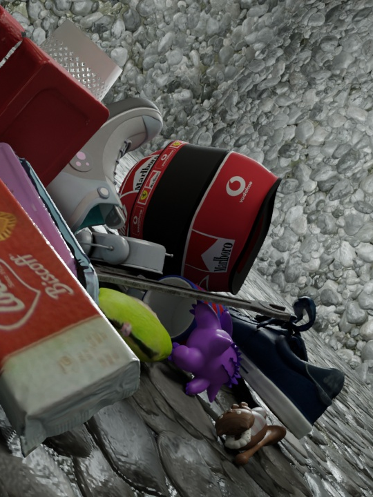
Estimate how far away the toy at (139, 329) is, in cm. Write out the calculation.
Edge pixels: (106, 287), (162, 360)
Actual span ≈ 8.9 cm
Span in pixels = √((162 − 106)² + (360 − 287)²) = 92 px
Focal length ≈ 630 px
Distance = focal length × actual span ÷ span in pixels = 630 × 8.9 ÷ 92 = 60.9 cm
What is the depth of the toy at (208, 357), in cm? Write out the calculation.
Edge pixels: (209, 304), (209, 401)
Actual span ≈ 10.1 cm
Span in pixels = 401 − 304 = 97 px
Distance = focal length × actual span ÷ span in pixels = 630 × 10.1 ÷ 97 = 65.6 cm
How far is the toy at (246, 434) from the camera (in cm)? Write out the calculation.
Edge pixels: (233, 463), (285, 428)
Actual span ≈ 6.1 cm
Span in pixels = √((285 − 233)² + (463 − 428)²) = 63 px
Distance = focal length × actual span ÷ span in pixels = 630 × 6.1 ÷ 63 = 61.0 cm
